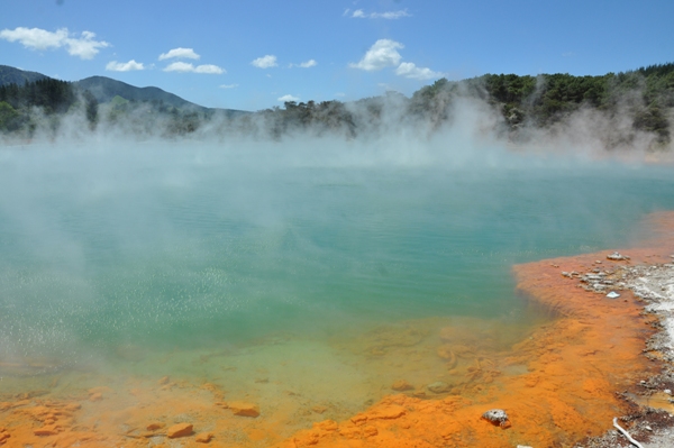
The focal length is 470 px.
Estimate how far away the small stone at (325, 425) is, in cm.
356.2
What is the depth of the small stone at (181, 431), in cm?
343.8
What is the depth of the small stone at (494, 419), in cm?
348.6
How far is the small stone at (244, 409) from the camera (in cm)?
377.5
